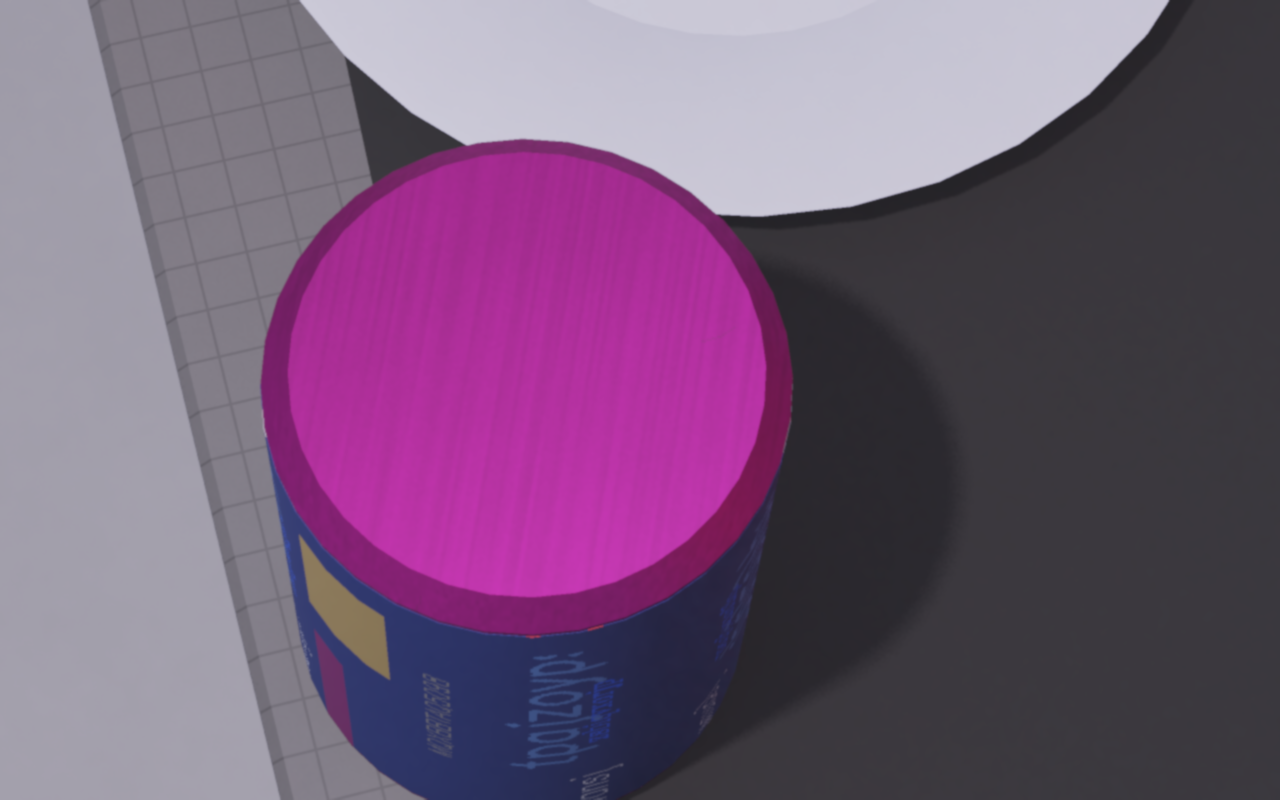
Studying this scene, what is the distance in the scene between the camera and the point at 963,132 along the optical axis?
609 mm

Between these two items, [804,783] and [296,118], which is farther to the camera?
[296,118]

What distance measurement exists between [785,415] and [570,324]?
0.106ft

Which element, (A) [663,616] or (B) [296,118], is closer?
(A) [663,616]

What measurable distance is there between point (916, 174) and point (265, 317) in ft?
0.38

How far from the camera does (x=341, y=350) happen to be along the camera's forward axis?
0.49 m

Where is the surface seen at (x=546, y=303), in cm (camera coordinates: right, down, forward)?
(-1.3, -1.3, 49.1)

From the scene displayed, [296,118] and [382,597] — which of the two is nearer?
[382,597]

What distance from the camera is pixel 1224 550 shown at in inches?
23.56

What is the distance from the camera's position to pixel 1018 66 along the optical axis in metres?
0.62

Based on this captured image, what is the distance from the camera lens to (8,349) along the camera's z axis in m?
1.32

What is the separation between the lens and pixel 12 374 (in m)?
1.31

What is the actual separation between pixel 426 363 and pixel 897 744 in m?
0.14

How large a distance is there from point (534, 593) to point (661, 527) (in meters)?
0.02

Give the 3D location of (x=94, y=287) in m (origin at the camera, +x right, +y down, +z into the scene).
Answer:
(-0.205, -0.042, 1.326)

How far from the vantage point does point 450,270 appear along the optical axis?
492mm

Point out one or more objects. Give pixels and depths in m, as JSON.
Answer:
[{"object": "can", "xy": [524, 467], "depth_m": 0.482}]

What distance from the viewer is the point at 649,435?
484 millimetres
